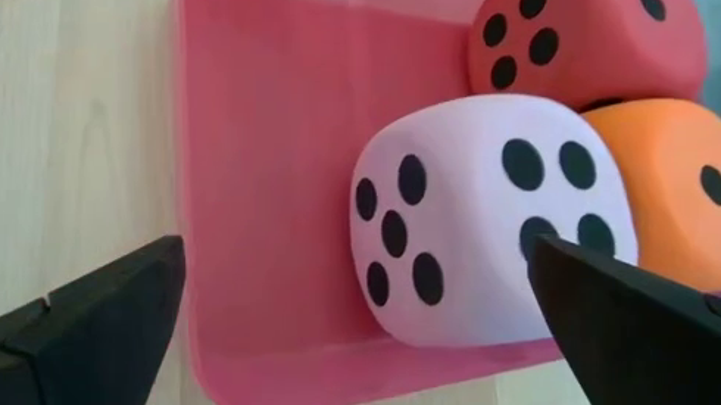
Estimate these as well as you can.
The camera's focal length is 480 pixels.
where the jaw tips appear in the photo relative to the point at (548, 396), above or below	above
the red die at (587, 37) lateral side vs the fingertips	right
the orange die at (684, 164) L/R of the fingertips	right
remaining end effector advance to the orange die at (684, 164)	84mm
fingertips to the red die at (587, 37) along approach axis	120mm
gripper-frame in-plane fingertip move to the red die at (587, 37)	107mm to the right and 40mm up
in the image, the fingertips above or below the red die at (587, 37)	below
